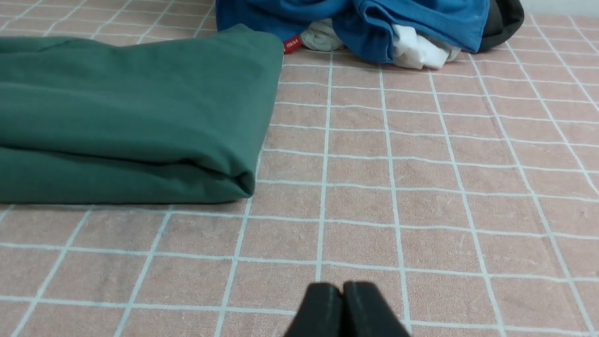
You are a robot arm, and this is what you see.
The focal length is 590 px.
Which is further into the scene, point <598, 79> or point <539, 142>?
Point <598, 79> is more distant.
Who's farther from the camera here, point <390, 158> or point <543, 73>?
Point <543, 73> lies farther out.
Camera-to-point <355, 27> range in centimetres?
It's about 54.9 centimeters away.
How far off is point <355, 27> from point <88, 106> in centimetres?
They're about 25.9 centimeters apart.
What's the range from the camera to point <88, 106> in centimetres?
Roughly 40.0 centimeters.
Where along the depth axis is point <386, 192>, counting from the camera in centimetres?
About 41.0 centimeters.
